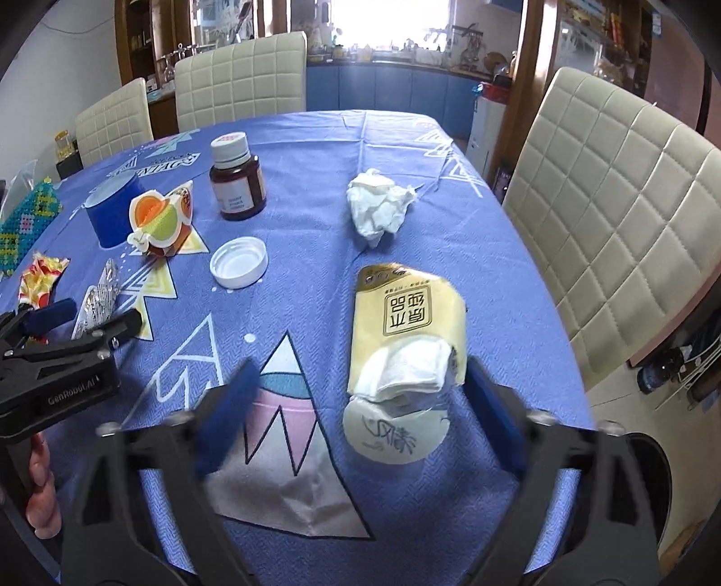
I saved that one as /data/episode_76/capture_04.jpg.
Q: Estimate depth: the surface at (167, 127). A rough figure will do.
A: 110 cm.
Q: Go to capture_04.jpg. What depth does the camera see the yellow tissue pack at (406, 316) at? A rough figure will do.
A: 12 cm.
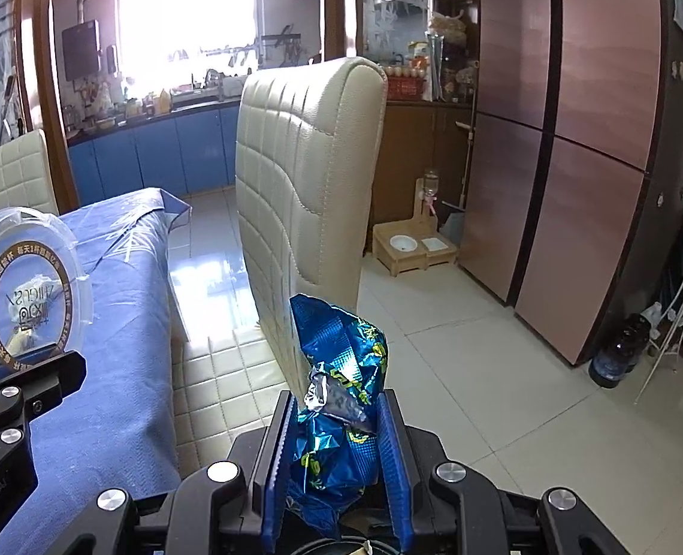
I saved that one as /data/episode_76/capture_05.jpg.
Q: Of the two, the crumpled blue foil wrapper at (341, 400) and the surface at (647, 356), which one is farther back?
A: The surface at (647, 356).
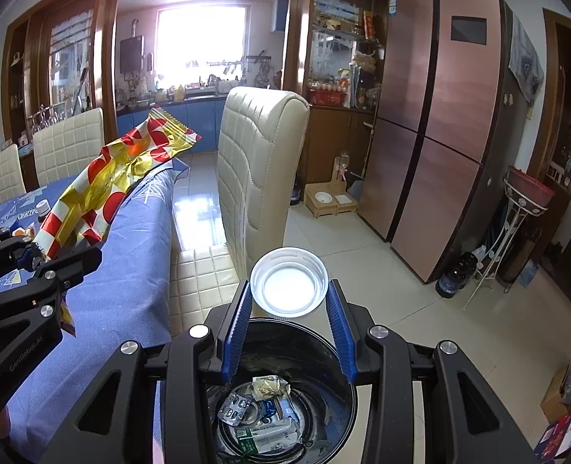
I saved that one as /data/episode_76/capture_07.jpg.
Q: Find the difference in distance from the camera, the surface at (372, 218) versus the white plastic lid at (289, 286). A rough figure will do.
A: 156 cm.
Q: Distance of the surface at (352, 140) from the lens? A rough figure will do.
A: 179 cm.
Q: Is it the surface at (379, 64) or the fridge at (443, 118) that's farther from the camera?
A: The surface at (379, 64).
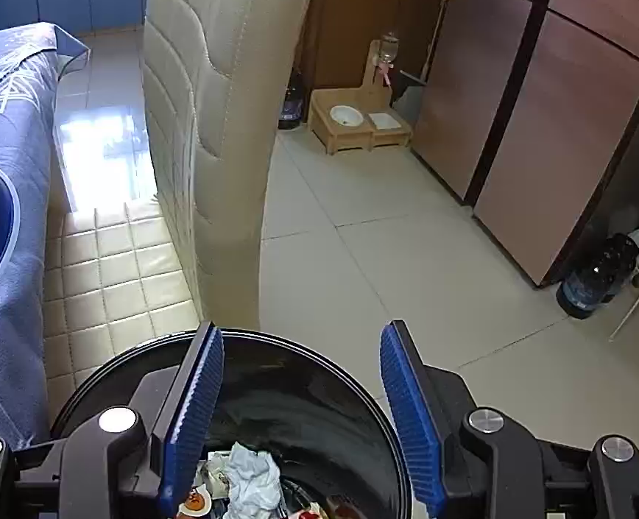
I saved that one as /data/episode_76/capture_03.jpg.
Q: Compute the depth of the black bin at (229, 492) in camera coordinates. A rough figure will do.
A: 40 cm.
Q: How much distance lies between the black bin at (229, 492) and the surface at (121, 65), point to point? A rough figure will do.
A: 250 cm.
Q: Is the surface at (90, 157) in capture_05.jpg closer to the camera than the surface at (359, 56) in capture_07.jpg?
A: No.
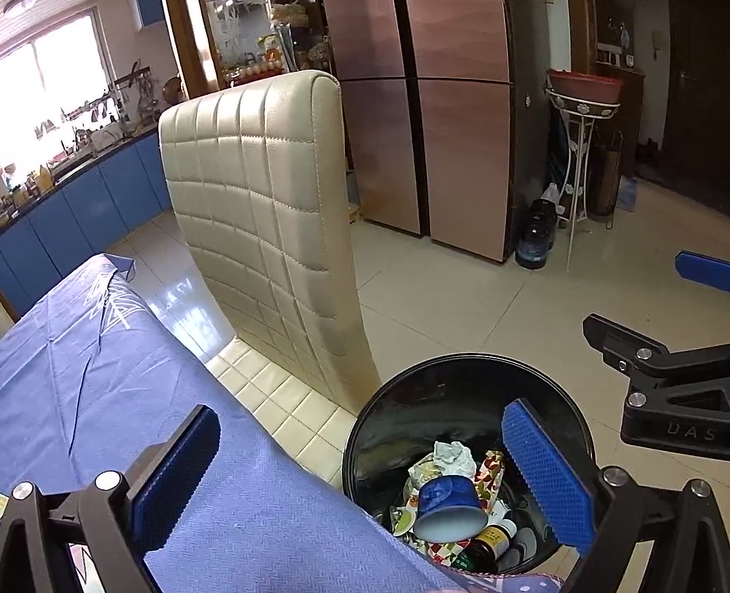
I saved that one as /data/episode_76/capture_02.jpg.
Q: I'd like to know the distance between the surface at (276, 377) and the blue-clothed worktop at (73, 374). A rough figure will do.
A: 41 cm.
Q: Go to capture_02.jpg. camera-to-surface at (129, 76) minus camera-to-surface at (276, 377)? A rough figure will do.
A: 166 cm.
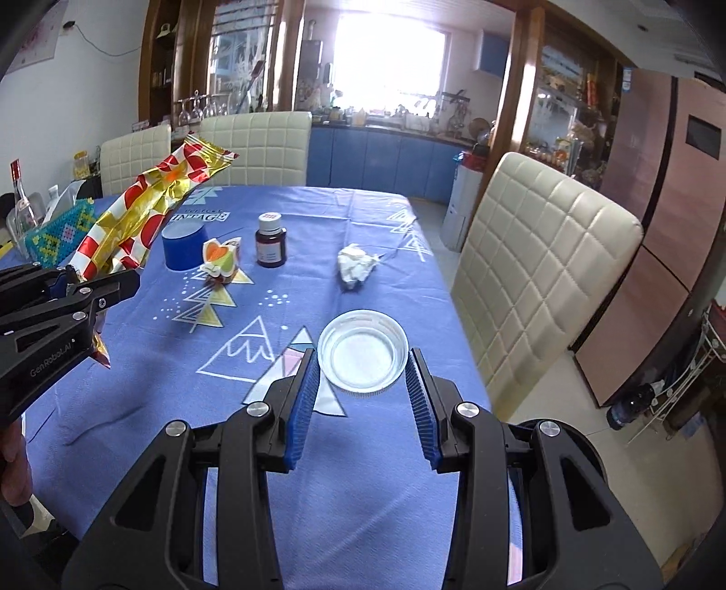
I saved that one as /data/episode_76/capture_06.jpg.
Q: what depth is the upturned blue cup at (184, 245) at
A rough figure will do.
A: 34 cm.
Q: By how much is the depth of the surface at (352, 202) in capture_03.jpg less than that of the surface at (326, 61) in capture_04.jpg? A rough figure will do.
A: 60 cm.
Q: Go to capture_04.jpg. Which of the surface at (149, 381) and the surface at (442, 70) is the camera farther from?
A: The surface at (442, 70).
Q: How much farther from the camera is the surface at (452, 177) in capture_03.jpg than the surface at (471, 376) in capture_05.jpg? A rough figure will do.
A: 42 cm.
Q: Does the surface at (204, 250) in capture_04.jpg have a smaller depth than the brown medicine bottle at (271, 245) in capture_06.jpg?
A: Yes.
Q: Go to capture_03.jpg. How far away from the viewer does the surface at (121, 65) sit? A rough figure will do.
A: 225 cm.
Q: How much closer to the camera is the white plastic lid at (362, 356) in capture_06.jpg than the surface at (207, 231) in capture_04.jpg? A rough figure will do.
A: 9 cm.
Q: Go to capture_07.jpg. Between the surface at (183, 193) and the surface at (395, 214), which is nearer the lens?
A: The surface at (395, 214).
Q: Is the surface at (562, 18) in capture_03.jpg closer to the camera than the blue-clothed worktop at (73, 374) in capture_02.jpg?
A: No.
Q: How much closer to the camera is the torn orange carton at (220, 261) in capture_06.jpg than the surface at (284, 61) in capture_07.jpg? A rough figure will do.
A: 126 cm.
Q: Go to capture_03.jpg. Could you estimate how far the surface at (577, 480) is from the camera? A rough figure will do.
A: 7 cm.
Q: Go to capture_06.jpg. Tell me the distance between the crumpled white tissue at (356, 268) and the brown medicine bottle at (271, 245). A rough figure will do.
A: 12 cm.
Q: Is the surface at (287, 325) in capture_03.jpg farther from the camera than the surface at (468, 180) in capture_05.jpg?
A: No.
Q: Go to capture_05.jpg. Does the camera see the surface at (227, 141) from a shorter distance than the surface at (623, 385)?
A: No.
